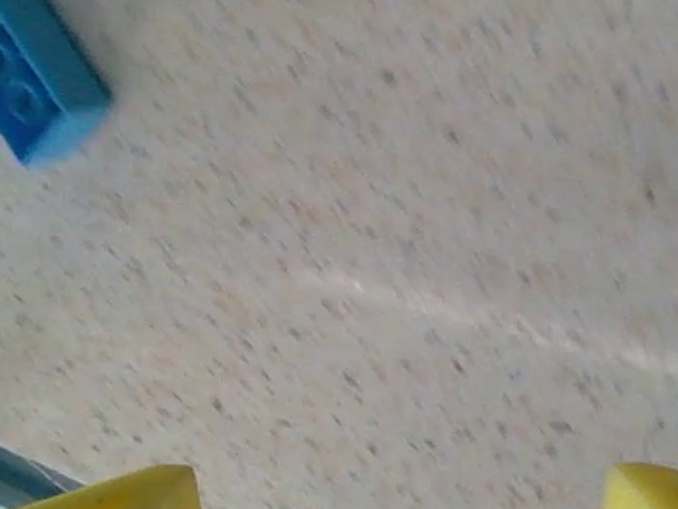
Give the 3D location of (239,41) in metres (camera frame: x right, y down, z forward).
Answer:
(-0.030, -0.065, 0.229)

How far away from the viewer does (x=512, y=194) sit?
0.662 ft

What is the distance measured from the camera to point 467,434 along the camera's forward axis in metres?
0.232

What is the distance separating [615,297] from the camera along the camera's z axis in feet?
0.646

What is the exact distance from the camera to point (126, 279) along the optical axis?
283mm

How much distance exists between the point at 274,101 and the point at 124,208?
0.077 metres

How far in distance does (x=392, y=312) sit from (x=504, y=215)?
0.159 feet

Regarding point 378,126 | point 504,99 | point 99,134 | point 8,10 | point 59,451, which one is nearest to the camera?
point 504,99

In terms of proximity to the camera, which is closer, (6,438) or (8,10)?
(8,10)

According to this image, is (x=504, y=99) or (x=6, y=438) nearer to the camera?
(x=504, y=99)

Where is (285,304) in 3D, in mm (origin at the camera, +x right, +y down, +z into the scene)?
(-17, 16, 251)

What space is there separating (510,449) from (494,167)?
86 millimetres

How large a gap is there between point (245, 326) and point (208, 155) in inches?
2.32

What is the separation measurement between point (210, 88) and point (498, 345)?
0.119 metres

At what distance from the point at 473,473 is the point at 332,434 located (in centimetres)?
5.0

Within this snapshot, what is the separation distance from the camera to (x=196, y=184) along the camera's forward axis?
254 mm

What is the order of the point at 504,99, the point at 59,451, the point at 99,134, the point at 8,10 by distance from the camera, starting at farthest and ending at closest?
1. the point at 59,451
2. the point at 99,134
3. the point at 8,10
4. the point at 504,99

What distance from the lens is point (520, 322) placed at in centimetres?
21.2

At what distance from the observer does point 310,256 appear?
0.240 metres

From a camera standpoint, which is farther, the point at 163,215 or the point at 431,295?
the point at 163,215

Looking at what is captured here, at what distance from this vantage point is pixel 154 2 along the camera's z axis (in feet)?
0.788

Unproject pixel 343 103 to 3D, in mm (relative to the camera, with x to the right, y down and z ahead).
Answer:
(2, -44, 218)

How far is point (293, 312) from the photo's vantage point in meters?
0.250
